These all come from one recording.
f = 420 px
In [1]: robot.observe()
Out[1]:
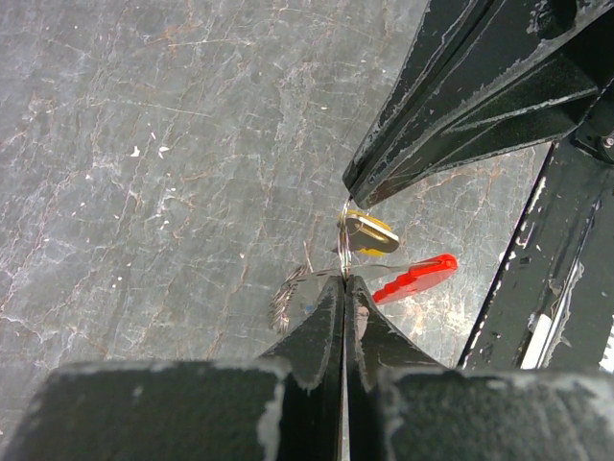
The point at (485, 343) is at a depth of 13.9 inches.
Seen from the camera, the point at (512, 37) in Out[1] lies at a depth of 3.6 inches.
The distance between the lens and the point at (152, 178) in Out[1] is 15.5 inches.
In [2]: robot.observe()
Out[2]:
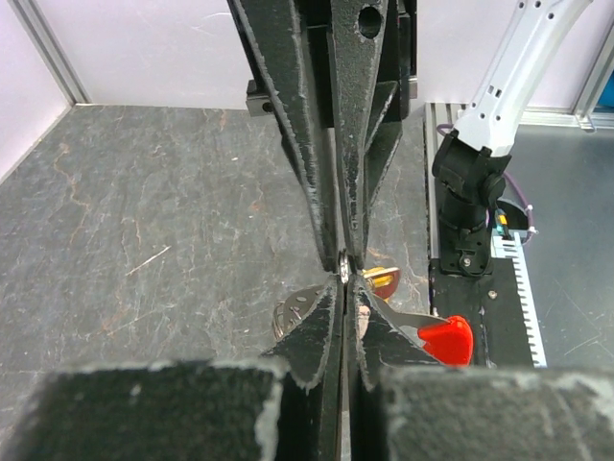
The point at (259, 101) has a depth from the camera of 7.7 inches.
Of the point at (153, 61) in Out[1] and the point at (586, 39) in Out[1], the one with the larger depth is the point at (153, 61) in Out[1].
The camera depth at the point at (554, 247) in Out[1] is 14.9 inches.
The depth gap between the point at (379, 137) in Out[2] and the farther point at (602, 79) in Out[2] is 19.6 inches.
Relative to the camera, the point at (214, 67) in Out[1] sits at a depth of 16.9 inches.
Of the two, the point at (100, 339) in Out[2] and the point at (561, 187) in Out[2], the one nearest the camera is the point at (100, 339) in Out[2].
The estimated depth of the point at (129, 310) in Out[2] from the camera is 21.8 inches.
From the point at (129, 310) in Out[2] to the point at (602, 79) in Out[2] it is 33.1 inches.
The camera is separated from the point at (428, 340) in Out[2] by 6.6 inches.
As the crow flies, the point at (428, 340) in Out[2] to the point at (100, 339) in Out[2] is 18.9 inches.
